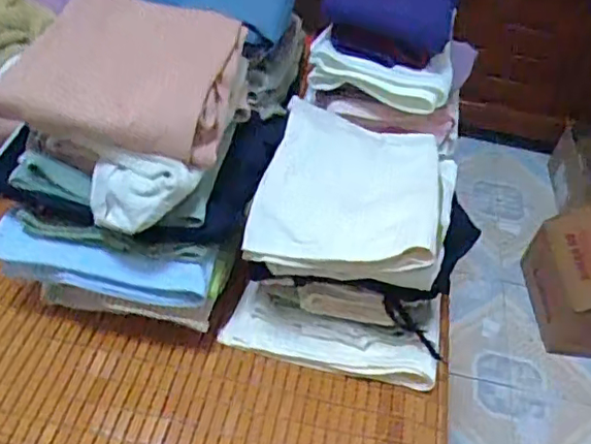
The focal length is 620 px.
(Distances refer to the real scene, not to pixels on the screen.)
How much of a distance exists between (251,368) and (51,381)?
225 mm

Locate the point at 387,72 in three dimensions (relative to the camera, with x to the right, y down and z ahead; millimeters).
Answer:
(129, -210, 868)

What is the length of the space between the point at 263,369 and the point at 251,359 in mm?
19

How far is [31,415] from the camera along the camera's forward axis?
0.661 metres

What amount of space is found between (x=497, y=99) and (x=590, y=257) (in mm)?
672

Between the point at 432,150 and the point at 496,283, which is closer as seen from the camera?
the point at 432,150

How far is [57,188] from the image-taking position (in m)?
0.656

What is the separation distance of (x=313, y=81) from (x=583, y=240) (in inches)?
33.32

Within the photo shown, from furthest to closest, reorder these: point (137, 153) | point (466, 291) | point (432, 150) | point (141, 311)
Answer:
1. point (466, 291)
2. point (432, 150)
3. point (141, 311)
4. point (137, 153)

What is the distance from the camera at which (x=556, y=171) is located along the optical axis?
1849 mm

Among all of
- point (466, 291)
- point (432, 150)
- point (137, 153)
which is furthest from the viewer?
point (466, 291)

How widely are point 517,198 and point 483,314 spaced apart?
0.469 meters

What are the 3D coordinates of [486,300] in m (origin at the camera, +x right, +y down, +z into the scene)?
(0.464, 0.192, 1.496)

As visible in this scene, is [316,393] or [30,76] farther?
[316,393]

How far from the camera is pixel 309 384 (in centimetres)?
72.2

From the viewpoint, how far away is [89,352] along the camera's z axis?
71.7cm

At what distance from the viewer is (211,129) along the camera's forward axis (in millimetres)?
637

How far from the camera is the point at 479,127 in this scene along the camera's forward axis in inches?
75.07

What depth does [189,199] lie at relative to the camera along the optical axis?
2.104 ft

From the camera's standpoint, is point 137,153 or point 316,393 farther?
point 316,393

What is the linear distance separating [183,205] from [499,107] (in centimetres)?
150.4

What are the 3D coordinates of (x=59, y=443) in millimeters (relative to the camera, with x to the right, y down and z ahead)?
(-248, 232, 645)

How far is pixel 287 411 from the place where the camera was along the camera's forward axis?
2.288ft
